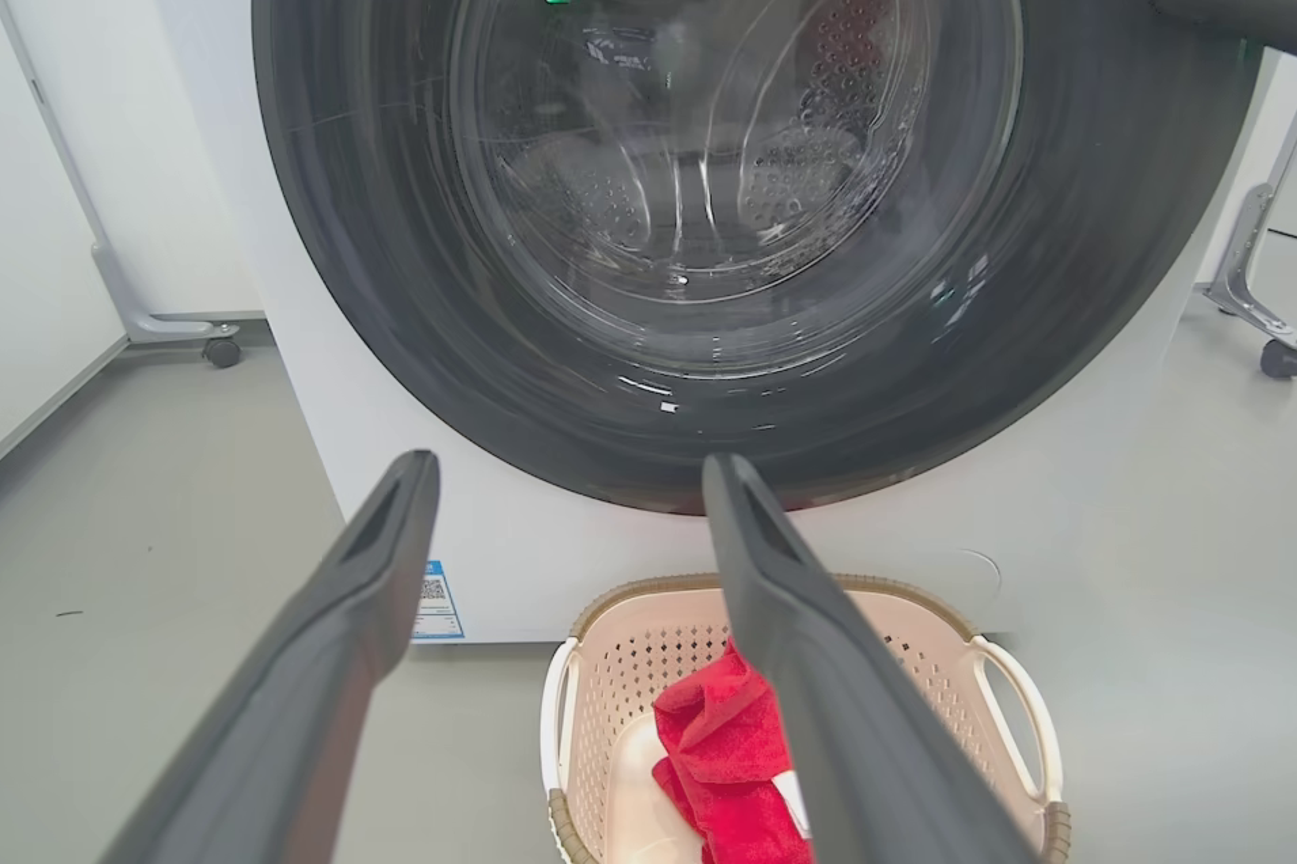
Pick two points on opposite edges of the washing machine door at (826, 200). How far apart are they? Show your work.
Actual size ≈ 45.6 cm
Opposite edges: (285, 200), (1208, 200)
Apparent size = 1208 - 285 = 923 px
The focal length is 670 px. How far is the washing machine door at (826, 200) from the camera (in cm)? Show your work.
Depth = focal length * actual size / apparent size = 670 * 45.6 / 923 = 33.1 cm
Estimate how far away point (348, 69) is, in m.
0.325
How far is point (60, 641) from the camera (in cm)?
63.3
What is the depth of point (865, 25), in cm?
33.3
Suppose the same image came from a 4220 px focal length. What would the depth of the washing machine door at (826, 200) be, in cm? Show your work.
Depth = focal length * actual size / apparent size = 4220 * 45.6 / 923 = 208.5 cm
